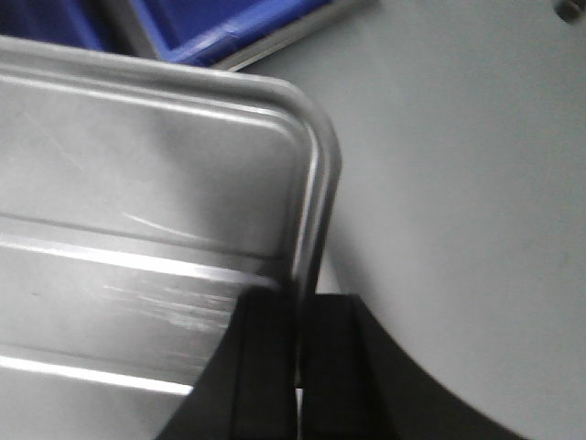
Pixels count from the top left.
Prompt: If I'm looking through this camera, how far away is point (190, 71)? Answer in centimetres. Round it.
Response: The camera is 11 centimetres from point (190, 71).

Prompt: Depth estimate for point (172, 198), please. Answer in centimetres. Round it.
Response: It's roughly 13 centimetres from the lens.

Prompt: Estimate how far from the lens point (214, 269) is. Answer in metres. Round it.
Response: Its depth is about 0.13 metres.

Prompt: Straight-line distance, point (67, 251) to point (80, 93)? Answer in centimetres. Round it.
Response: The distance is about 5 centimetres.

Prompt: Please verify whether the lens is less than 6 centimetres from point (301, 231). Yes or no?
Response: No

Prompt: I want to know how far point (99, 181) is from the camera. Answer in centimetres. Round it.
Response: The depth is 13 centimetres.

